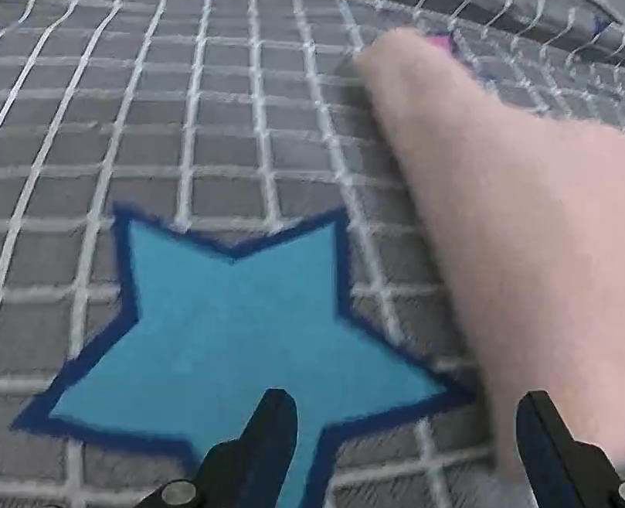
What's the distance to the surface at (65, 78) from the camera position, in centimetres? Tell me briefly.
The depth of the surface at (65, 78) is 27.5 cm.
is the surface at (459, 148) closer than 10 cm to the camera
no
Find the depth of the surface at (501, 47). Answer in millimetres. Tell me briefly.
From the viewpoint of this photo, the surface at (501, 47) is 454 mm away.
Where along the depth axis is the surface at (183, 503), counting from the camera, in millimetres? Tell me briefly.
The z-distance from the camera to the surface at (183, 503) is 73 mm.
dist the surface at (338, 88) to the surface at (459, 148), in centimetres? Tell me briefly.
Straight-line distance, the surface at (338, 88) to the surface at (459, 148): 13.8 cm.
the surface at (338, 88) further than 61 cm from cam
no
